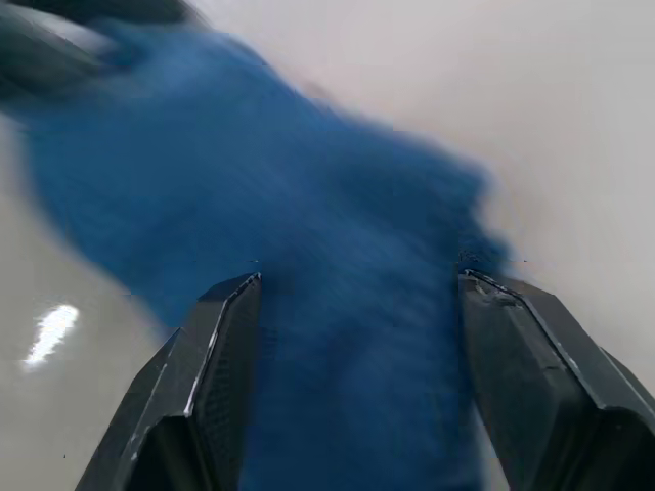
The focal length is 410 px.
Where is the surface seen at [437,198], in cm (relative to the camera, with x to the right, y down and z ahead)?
(2.9, -1.2, 10.1)

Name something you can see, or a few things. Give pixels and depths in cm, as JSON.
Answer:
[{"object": "fabric", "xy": [307, 266], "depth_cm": 9.9}]

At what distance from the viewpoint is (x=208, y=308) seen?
0.08 m

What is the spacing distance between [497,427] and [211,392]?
5.3 cm

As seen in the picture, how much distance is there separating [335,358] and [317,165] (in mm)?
51

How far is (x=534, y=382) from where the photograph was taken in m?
0.06

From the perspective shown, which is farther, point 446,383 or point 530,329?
point 446,383

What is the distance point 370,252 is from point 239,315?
3.6 cm

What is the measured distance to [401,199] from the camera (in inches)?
4.01

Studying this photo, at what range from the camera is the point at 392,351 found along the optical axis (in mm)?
91

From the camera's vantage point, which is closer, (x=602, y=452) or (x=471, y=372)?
(x=602, y=452)

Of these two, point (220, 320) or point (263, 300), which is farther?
point (263, 300)

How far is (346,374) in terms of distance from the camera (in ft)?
0.29

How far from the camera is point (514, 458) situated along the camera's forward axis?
0.07 metres

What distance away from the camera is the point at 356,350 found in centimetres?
9.1

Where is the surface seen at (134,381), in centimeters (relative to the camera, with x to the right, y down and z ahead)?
(-3.0, 2.2, 6.5)

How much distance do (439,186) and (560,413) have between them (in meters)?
0.06

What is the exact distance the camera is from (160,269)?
111 mm
